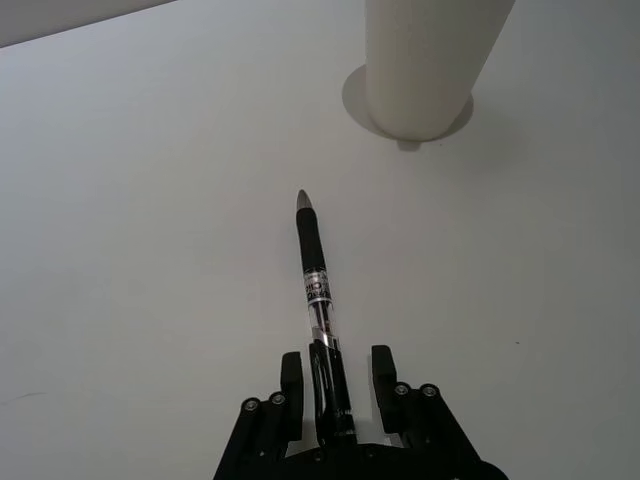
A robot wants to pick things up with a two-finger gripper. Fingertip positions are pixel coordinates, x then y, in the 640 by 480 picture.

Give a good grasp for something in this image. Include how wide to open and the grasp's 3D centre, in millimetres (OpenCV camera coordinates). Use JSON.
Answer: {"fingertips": [[279, 266], [347, 259]], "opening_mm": 35, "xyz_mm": [-4, 15, 206]}

